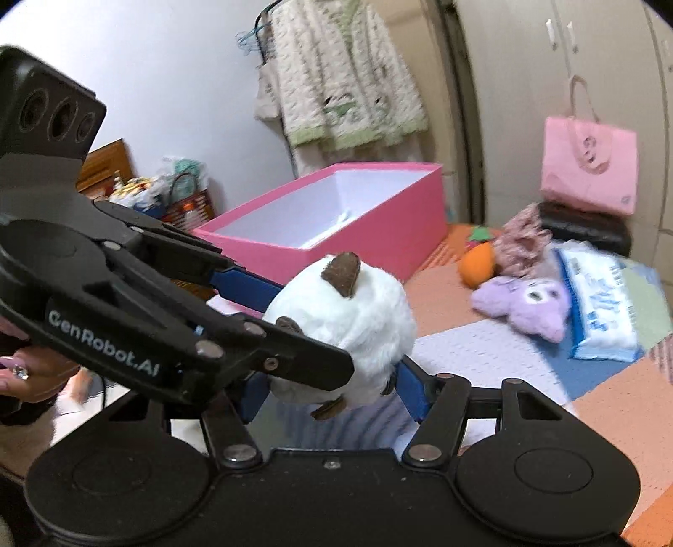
Comparing the plush toy at <357, 311> with point <427, 368>, the nearer to the camera is the plush toy at <357, 311>.
The distance between the lens and point <204, 248> is 16 centimeters.
The image puts point <417, 199> at a depth of 35 centimeters.
Seen from the camera, point <200, 214> lies at a depth of 112 centimeters.
